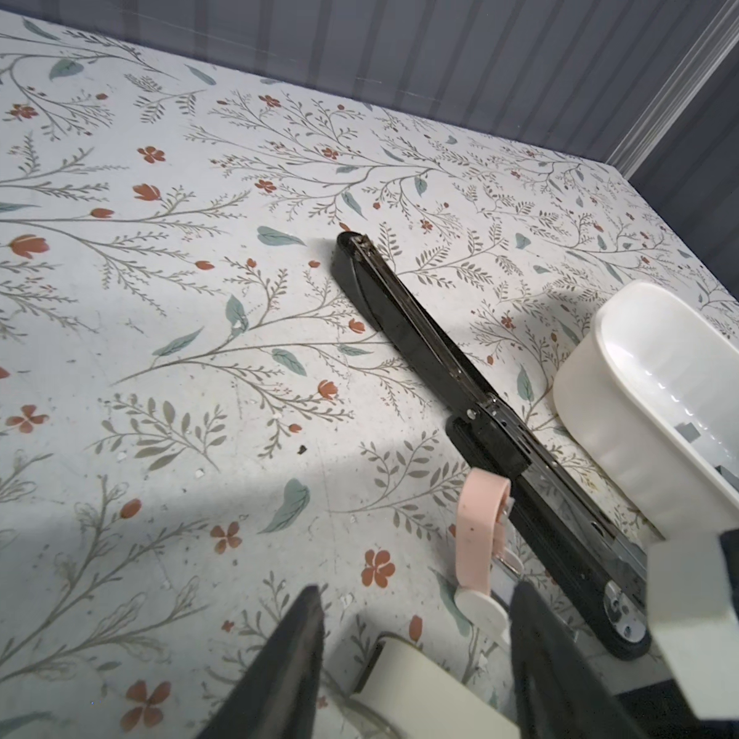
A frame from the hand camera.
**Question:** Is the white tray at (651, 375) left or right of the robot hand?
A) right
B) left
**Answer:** A

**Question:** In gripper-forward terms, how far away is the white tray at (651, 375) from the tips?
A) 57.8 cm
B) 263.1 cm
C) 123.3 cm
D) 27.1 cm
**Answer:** D

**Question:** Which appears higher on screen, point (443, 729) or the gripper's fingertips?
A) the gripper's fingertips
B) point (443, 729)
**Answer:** A

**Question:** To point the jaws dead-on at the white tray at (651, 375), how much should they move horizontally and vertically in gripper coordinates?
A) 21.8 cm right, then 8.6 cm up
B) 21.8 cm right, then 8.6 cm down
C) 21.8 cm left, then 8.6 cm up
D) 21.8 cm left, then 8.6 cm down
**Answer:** B

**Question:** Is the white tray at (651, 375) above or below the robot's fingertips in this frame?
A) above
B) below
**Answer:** A

